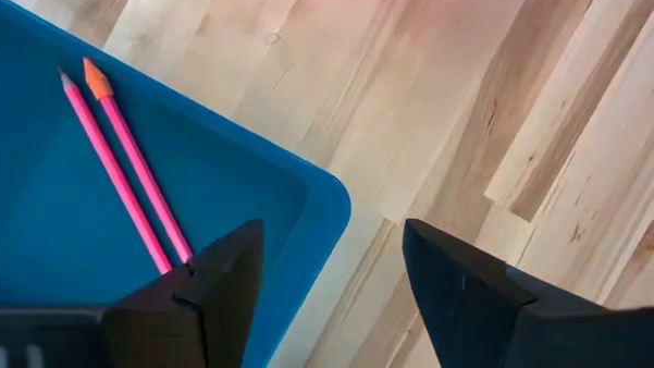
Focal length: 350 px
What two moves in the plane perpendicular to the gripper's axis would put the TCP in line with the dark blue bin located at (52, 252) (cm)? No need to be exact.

17 centimeters left, 7 centimeters down

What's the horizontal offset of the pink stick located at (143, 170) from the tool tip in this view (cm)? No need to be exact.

11 centimeters left

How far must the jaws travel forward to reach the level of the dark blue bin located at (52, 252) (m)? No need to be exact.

0.09 meters

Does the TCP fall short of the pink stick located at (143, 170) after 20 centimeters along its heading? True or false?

false

